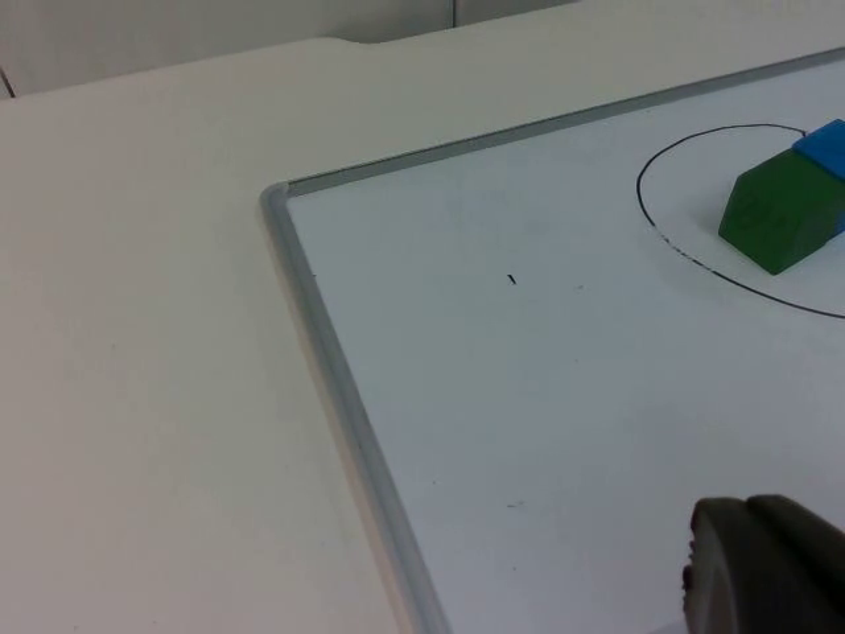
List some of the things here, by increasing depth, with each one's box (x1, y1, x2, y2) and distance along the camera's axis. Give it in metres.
- whiteboard with gray frame: [264, 52, 845, 634]; 0.492 m
- green and blue block: [720, 120, 845, 275]; 0.500 m

